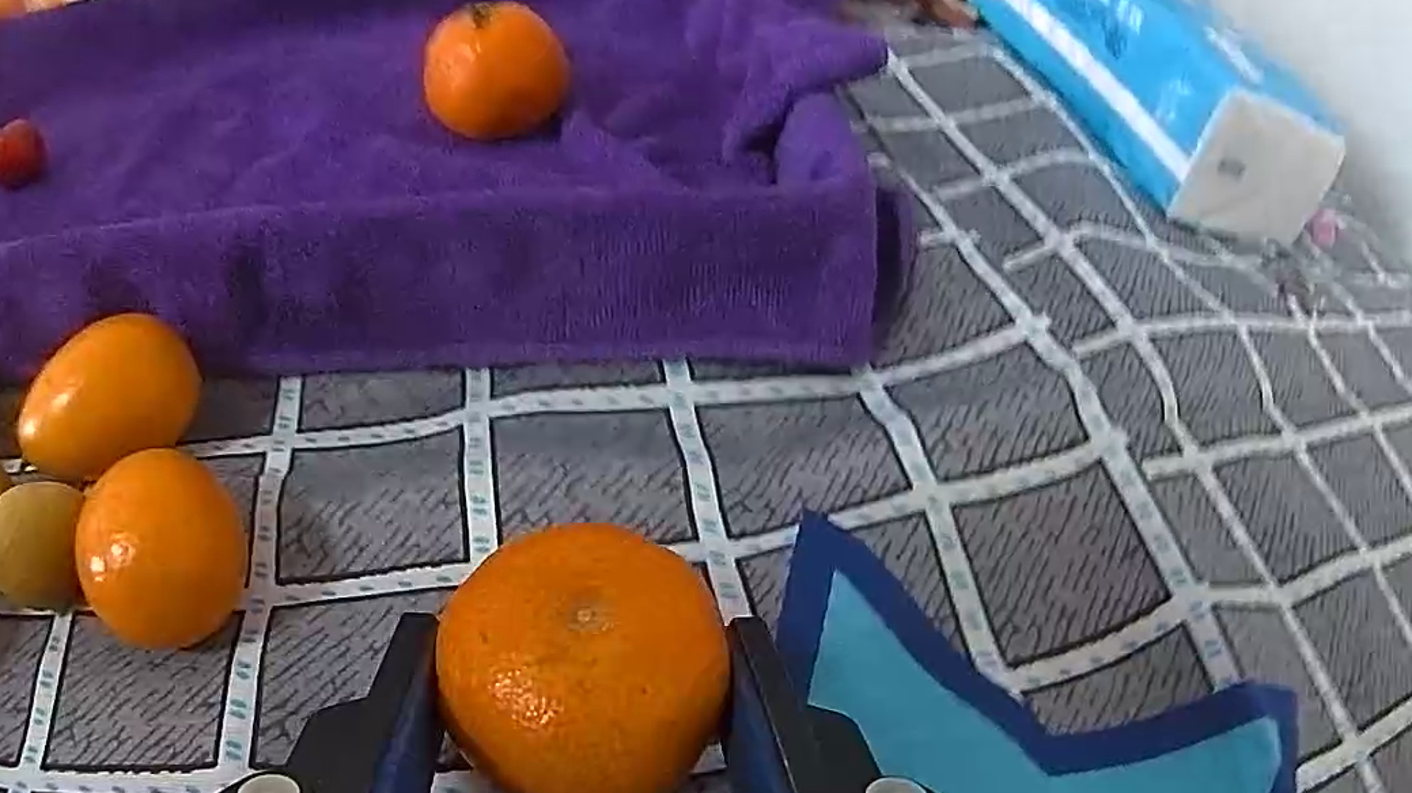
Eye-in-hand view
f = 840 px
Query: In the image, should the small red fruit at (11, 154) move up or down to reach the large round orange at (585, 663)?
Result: down
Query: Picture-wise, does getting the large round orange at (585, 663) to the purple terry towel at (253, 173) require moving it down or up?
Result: up
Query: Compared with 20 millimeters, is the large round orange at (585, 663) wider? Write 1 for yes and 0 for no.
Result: 1
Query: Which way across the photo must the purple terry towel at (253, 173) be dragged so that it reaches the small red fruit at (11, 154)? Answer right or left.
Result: left
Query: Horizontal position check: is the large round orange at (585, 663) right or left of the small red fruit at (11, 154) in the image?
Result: right
